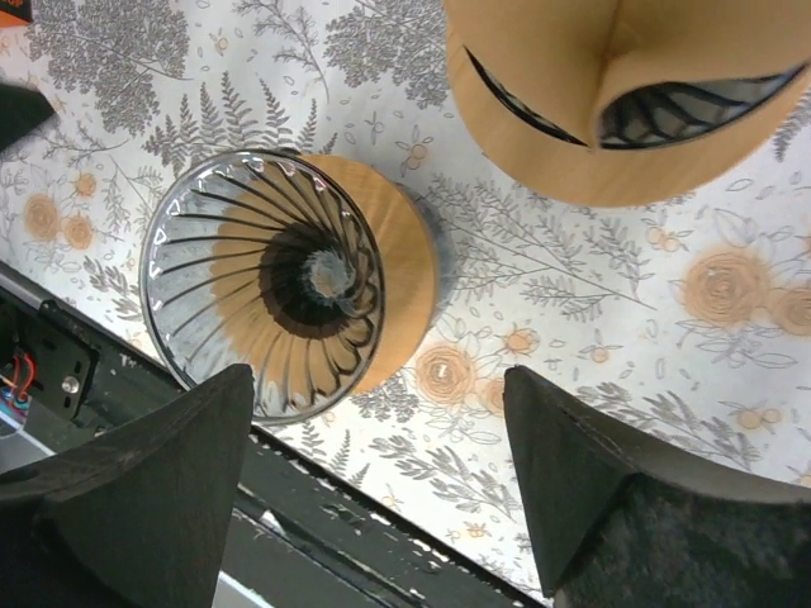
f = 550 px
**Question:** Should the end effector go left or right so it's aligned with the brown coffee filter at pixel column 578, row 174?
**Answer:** The answer is right.

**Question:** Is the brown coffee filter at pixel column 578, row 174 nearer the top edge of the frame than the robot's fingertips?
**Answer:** Yes.

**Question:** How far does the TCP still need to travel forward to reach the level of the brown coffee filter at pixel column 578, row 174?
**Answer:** I'd say 3.0 inches.

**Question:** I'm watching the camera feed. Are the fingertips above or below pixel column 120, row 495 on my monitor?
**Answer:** The fingertips appear above pixel column 120, row 495 in the image.

